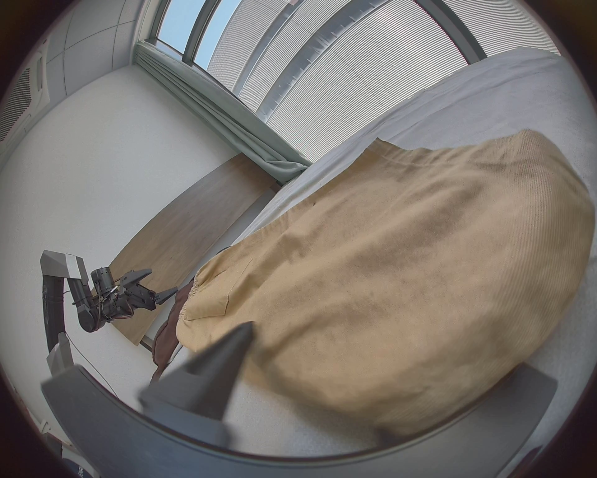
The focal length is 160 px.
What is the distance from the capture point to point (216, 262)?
0.330 m

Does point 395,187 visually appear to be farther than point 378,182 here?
No

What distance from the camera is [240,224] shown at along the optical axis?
106.2 centimetres

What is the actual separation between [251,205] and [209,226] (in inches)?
13.50

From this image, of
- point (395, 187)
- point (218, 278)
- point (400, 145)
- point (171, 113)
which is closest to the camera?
point (395, 187)

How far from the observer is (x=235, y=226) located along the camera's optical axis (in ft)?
3.399

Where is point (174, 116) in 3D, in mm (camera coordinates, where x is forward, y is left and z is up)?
(933, 1034, 1028)

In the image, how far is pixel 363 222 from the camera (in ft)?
0.405

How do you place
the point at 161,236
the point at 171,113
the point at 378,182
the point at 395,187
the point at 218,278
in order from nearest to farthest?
the point at 395,187 < the point at 378,182 < the point at 218,278 < the point at 161,236 < the point at 171,113

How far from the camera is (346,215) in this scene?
148 mm

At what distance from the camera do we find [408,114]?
272 millimetres

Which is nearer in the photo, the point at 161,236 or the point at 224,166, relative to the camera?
the point at 161,236

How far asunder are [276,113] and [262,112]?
126 mm

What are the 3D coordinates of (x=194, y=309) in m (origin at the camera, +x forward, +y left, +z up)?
(0.230, 0.172, -0.117)

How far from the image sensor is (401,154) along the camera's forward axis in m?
0.148

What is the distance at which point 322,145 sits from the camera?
1026 millimetres

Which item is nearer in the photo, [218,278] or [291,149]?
[218,278]

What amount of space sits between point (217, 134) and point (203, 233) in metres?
0.889

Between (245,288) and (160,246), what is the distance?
89.8 cm

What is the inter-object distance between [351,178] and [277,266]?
6.06 inches

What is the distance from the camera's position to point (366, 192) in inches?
5.99

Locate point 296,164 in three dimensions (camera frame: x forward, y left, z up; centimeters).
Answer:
(108.1, 1.0, 53.2)

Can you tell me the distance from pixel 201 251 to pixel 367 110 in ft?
4.230
